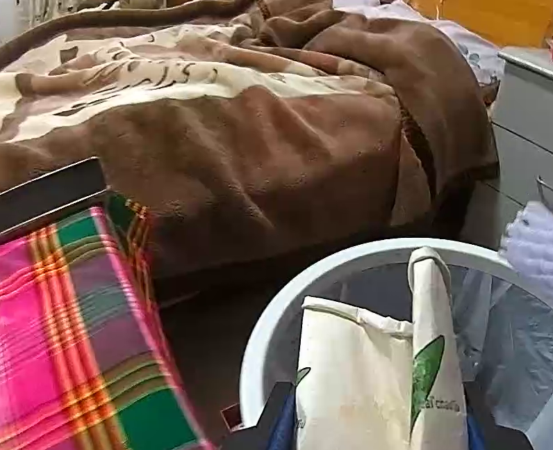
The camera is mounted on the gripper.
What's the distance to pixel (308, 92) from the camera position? 73.5cm
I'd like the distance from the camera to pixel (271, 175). 64.2cm
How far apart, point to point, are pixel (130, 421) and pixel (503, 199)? 83.5cm
